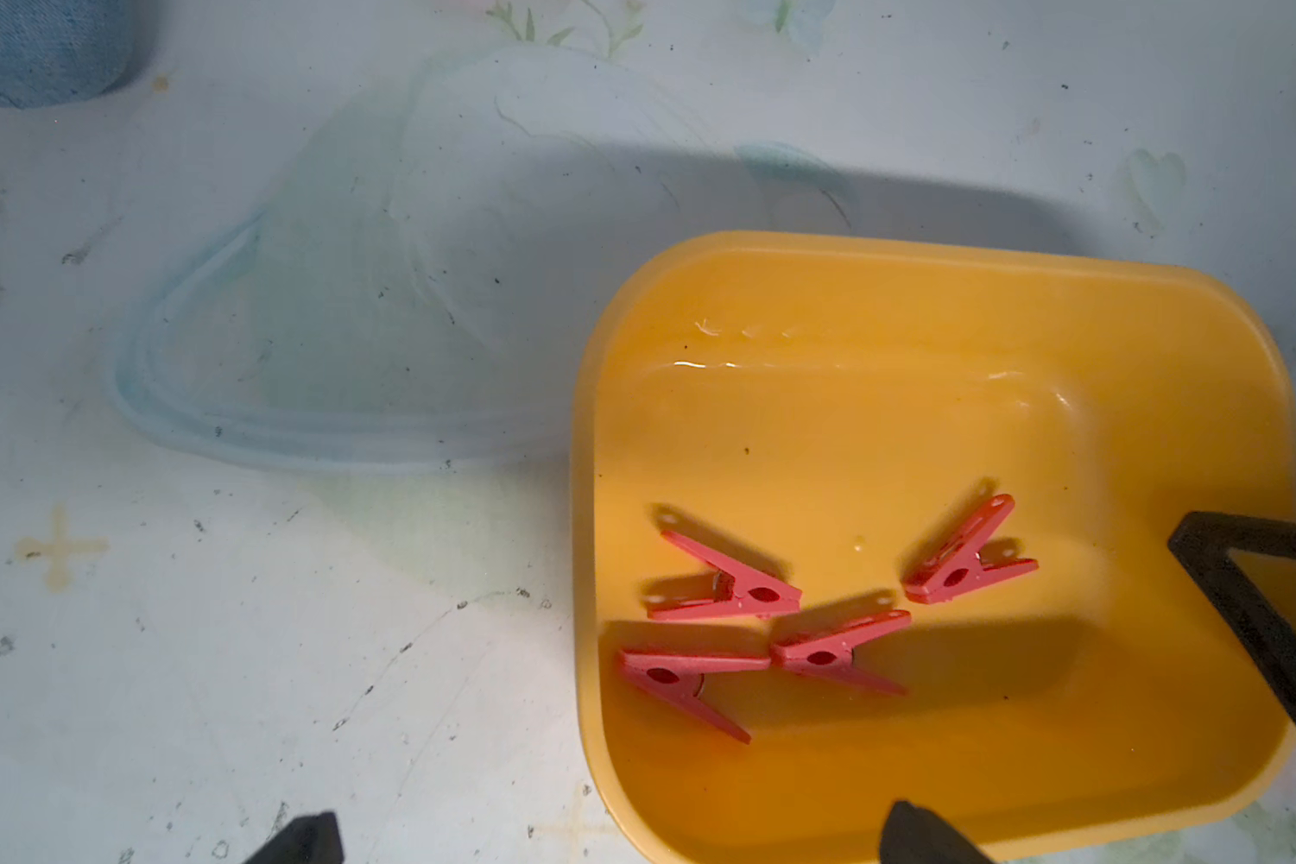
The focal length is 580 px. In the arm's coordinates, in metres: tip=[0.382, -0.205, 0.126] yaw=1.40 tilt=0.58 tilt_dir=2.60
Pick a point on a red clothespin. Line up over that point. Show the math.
Red clothespin: pixel (953, 575)
Where the gripper would land: (536, 661)
Offset right in the image ≈ 0.165 m
Offset up in the image ≈ 0.025 m
Image right, in the arm's axes = (cos(yaw), sin(yaw)) = (cos(1.40), sin(1.40)) = (0.170, 0.985)
Image up, in the arm's axes = (-sin(yaw), cos(yaw)) = (-0.985, 0.170)
Move = offset right × image right + offset up × image up = 0.165 × (0.170, 0.985) + 0.025 × (-0.985, 0.170) = (0.003, 0.167) m
Target = tip + move = (0.382, -0.205) + (0.003, 0.167) = (0.385, -0.038) m
Distance to move = √(0.003² + 0.167²) = 0.167 m
Already lined up (within 0.02 m)? 0.167 ≥ 0.02, so no
